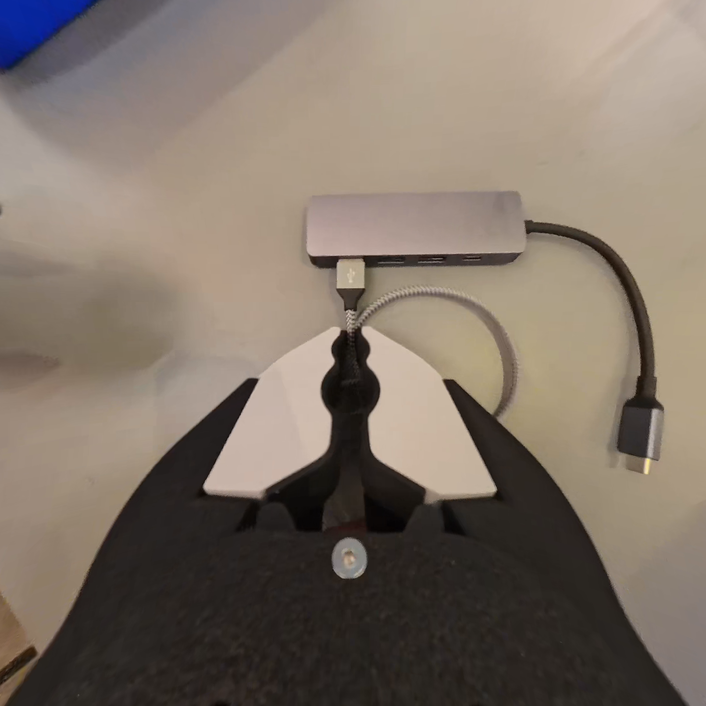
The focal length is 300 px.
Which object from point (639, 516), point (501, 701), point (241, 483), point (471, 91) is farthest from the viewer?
point (471, 91)

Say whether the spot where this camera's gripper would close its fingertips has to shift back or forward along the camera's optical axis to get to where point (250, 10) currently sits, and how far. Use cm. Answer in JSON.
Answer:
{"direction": "forward", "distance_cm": 2.0}

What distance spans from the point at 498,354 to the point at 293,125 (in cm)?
15.9

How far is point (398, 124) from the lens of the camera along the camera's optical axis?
0.156 metres

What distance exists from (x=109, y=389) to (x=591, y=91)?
0.950 ft

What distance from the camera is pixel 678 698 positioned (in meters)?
0.040

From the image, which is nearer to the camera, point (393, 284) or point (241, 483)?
point (241, 483)

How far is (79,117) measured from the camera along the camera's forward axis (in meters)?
0.159

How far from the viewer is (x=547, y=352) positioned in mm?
144

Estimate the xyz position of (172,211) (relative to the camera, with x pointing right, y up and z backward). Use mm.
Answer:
(-94, 74, -154)

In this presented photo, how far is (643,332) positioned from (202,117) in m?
0.246

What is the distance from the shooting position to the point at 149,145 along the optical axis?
0.515 feet

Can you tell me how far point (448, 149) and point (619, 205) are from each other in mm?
90

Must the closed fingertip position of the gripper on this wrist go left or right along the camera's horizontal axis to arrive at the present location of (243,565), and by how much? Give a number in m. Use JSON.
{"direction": "left", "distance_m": 0.017}

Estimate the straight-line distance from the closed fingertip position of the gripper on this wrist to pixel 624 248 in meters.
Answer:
0.142

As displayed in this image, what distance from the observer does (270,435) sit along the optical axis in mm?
76

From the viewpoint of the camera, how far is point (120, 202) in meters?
0.154

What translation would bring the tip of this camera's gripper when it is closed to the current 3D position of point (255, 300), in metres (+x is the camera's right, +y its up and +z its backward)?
(-0.048, 0.017, -0.005)

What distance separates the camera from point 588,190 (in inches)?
5.91

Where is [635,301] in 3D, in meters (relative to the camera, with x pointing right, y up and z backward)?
(0.133, 0.024, -0.140)

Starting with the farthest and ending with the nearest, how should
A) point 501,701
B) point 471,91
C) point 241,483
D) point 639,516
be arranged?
point 471,91 > point 639,516 > point 241,483 > point 501,701

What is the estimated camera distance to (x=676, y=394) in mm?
140

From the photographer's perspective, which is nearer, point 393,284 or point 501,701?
point 501,701

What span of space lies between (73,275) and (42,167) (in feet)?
0.206

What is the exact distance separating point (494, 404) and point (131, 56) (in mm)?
266

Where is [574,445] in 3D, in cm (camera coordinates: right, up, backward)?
(10.4, -4.3, -13.9)
